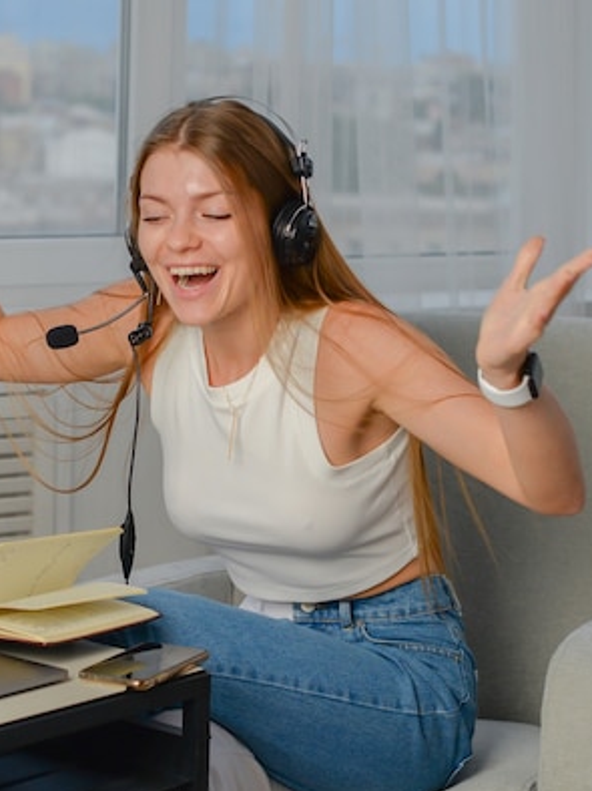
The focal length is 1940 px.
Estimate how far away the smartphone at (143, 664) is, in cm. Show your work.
Edges: (79, 676), (208, 656)
Physical size parallel to the image plane ≈ 10.5 cm
Size in the image = √((208 - 79)² + (676 - 656)²) = 131 px
Depth = focal length · physical size / size in the image = 1940 · 10.5 / 131 = 155.5 cm
